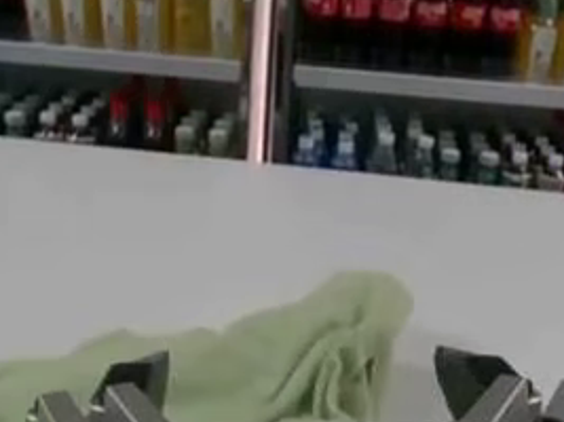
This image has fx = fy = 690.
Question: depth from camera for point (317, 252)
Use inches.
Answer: The camera is 18.0 inches from point (317, 252).

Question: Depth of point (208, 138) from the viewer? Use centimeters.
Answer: Maybe 147.2 centimeters.

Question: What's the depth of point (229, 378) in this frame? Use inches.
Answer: The depth is 12.6 inches.

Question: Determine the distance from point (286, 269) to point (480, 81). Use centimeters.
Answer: My estimate is 98.7 centimeters.

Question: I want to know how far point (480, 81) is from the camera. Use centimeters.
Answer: It's roughly 130.2 centimeters from the lens.

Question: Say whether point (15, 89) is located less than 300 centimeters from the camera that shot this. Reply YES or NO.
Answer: YES.

